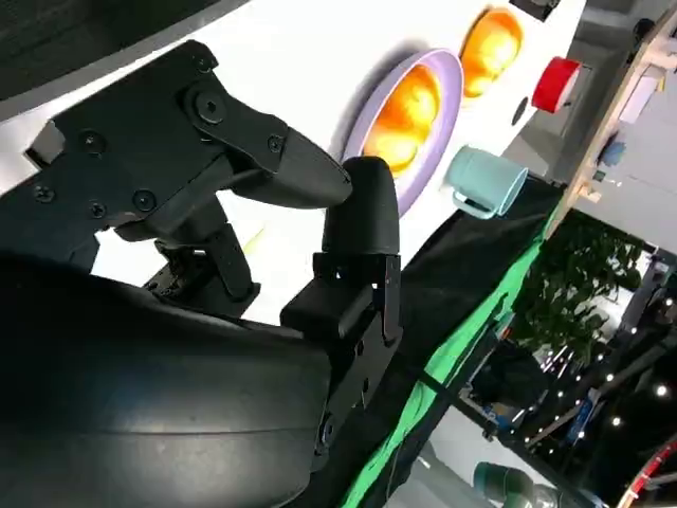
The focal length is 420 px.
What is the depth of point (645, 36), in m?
1.69
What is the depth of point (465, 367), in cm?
137.7
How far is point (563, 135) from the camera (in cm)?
216.3
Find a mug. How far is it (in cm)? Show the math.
Pixel: (482, 177)
Edges: (468, 213), (495, 156)
Span in pixels = sqrt((495 - 468)^2 + (213 - 156)^2) = 63 px
Actual span: about 9.1 cm
Distance from the camera = focal length * actual span / span in pixels = 420 * 9.1 / 63 = 60.7 cm
